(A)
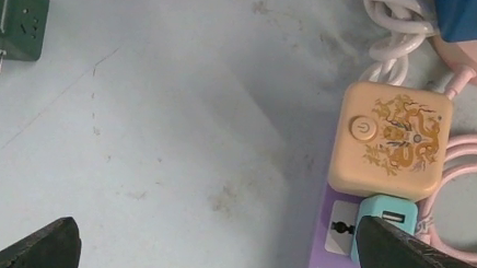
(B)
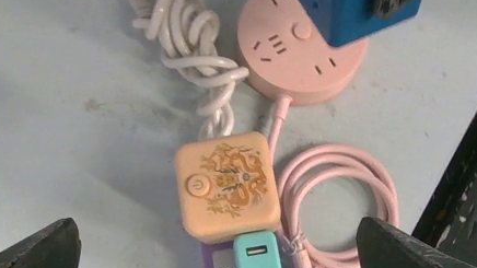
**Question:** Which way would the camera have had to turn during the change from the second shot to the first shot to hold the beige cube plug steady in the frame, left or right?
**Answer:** right

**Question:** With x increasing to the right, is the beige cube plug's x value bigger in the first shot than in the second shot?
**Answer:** yes

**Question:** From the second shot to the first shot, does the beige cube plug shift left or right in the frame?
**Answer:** right

